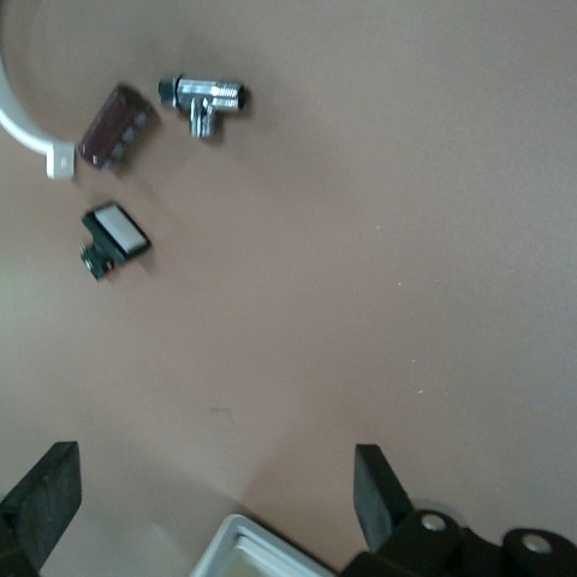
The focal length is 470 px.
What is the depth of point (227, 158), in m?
0.340
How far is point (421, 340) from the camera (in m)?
0.331
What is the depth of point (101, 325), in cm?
44.1
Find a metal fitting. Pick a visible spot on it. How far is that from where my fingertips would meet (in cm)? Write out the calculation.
Where the fingertips would meet: at (217, 469), depth ≈ 16.4 cm
Metal fitting: at (198, 96), depth ≈ 31.2 cm
Forward = object depth - fingertip depth = 31.2 - 16.4 = 14.8 cm
Right of the fingertips ≈ -2.2 cm
Down from the fingertips ≈ -19.4 cm
Total distance = sqrt(forward^2 + right^2 + down^2) = sqrt(14.8^2 + (-2.2)^2 + (-19.4)^2) = 24.5 cm
